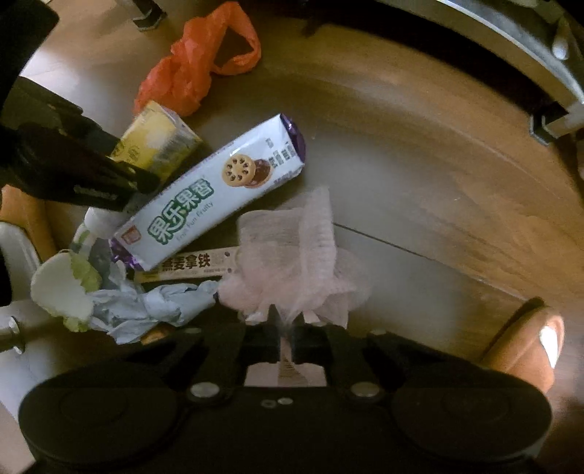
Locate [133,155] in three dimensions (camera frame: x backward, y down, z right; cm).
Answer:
(-17.4, -7.1, -11.8)

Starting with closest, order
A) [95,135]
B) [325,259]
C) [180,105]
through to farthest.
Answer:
[325,259] < [95,135] < [180,105]

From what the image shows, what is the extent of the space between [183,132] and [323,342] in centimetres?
18.0

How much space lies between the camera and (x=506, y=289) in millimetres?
227

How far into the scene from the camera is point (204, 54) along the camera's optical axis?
0.196 metres

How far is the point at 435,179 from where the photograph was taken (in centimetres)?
23.2

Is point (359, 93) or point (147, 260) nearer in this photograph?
point (147, 260)

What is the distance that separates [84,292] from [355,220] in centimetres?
27.6

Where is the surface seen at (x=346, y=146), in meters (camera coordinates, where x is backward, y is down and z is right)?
(-0.240, -0.096, 0.054)

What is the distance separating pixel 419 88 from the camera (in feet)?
0.748

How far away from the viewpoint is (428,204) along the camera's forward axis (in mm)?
234

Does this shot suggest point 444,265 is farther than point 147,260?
Yes

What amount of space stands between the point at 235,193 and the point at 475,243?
9.27 inches

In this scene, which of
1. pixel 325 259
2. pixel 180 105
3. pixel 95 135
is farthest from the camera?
pixel 180 105

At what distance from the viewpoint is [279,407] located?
51mm

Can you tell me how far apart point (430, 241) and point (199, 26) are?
303 millimetres

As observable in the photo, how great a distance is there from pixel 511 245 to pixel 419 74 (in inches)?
8.38

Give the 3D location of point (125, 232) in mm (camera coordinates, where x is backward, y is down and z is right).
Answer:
(-194, -13, -135)

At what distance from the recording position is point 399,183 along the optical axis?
0.776 feet

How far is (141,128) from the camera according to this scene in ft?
0.550

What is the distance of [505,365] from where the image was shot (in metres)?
0.199

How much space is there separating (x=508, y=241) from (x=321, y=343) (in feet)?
0.878

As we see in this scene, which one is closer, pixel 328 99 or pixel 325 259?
pixel 325 259
